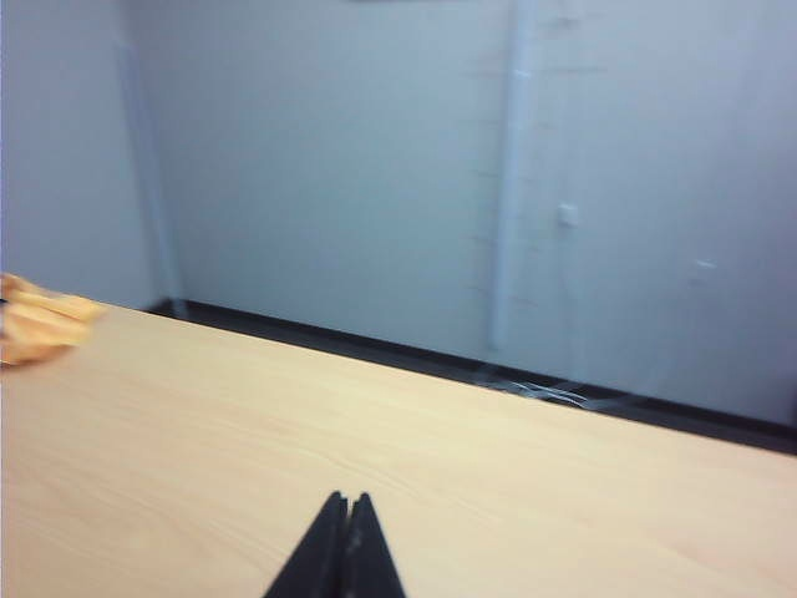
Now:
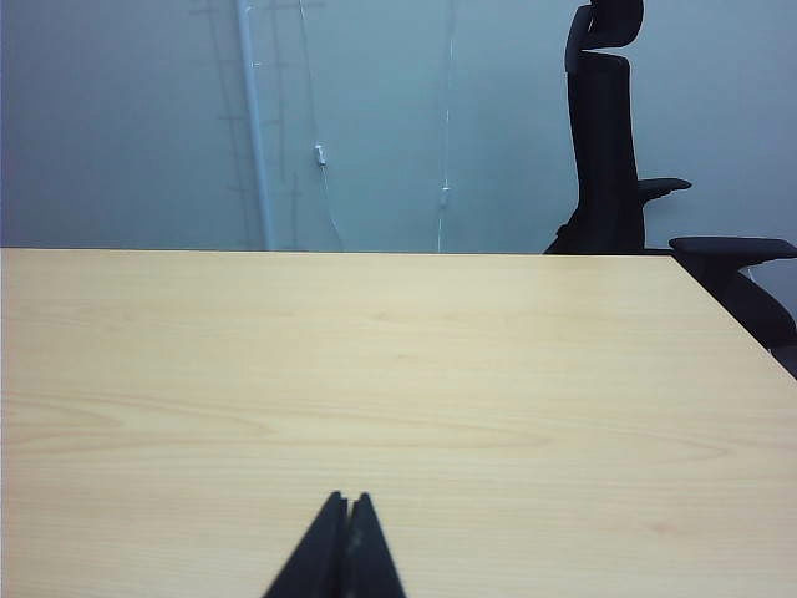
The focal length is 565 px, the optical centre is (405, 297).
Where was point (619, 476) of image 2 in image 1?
out of view
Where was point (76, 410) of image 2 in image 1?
out of view
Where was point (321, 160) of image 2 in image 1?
[565, 220]
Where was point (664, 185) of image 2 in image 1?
out of view
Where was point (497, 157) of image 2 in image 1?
[774, 239]
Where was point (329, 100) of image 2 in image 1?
[586, 162]
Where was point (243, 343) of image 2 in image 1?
[550, 562]
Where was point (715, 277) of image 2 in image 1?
out of view
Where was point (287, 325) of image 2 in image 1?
[591, 544]
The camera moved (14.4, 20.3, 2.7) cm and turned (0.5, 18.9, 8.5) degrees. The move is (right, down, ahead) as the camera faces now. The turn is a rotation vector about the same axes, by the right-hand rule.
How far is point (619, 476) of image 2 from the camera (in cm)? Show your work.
Match in image 1: out of view, so can't triangulate
Estimated depth ≈ 36.2 cm
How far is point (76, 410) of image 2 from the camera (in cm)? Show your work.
Match in image 1: out of view, so can't triangulate
Estimated depth ≈ 43.1 cm
